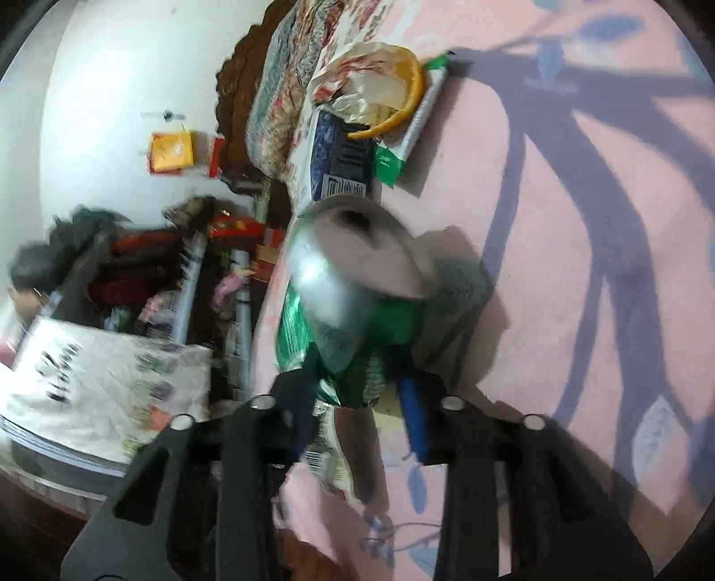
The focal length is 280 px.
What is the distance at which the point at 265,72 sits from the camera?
142.6 cm

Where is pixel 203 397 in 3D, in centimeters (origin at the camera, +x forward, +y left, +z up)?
(89.0, 59.8, -42.5)

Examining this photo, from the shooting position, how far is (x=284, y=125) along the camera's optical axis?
1111 mm

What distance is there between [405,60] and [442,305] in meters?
0.152

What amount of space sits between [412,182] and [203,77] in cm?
238.5

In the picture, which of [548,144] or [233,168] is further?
[233,168]

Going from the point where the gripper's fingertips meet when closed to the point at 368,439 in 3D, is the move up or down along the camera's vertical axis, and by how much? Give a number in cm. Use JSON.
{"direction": "down", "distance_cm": 6.5}

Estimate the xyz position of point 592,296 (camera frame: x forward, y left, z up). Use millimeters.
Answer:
(61, -71, -3)

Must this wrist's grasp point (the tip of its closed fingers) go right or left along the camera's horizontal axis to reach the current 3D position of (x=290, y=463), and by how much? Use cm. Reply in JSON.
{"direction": "left", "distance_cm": 2.1}

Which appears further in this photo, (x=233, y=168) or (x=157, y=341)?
(x=233, y=168)

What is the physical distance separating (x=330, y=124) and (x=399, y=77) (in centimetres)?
6.5

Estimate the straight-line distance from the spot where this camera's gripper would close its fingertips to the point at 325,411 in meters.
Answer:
0.068

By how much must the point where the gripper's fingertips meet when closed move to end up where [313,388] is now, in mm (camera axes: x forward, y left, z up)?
(-36, 17, 0)

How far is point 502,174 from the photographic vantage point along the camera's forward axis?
0.095 meters

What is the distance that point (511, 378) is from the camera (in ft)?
0.279

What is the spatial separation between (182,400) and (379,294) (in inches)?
42.51

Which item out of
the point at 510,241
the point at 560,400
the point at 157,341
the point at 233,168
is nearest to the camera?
the point at 560,400

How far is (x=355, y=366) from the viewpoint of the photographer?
0.100 metres

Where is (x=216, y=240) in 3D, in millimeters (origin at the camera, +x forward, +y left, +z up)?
(1893, 1077, 360)

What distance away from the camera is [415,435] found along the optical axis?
0.072m

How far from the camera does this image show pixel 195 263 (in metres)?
1.685

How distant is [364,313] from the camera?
85 millimetres

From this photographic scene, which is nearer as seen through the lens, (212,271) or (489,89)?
(489,89)

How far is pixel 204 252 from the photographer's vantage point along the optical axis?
6.108 feet

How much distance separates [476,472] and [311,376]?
65 millimetres

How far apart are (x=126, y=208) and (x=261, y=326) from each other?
2.236 m

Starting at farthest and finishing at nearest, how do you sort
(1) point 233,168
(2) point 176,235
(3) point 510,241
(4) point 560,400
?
(1) point 233,168 → (2) point 176,235 → (3) point 510,241 → (4) point 560,400
